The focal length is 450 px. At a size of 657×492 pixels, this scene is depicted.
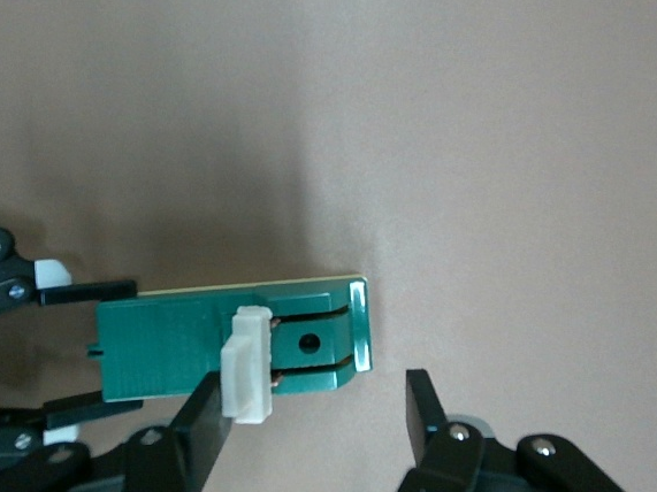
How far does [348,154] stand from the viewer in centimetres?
22.9

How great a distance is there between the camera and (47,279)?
0.190 metres

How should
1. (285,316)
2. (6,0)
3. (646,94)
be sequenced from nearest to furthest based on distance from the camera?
(285,316), (6,0), (646,94)

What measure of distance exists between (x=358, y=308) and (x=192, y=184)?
0.336 feet

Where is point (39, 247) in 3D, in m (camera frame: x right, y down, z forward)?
(-0.140, 0.001, 0.219)

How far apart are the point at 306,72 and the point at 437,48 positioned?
0.234ft

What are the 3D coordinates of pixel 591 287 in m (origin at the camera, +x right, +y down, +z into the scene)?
(0.147, 0.024, 0.242)

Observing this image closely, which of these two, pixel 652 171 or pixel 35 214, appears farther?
pixel 652 171

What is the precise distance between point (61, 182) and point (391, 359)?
187 mm

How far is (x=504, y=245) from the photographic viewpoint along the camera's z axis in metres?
0.237

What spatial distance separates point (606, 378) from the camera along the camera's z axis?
24.5cm

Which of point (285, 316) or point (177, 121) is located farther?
point (177, 121)

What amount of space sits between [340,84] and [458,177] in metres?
0.079

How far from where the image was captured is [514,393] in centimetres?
24.1

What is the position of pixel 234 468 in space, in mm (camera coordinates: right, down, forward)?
(-48, 114, 231)

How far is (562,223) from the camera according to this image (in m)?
0.240

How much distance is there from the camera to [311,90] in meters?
0.227

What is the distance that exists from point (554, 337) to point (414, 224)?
101 millimetres

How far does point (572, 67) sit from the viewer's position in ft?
0.778

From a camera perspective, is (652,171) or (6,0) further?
(652,171)

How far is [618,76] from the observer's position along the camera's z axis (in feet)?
0.786

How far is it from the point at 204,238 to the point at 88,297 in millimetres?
57

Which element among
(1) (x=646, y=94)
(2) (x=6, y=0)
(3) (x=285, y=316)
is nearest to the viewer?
(3) (x=285, y=316)
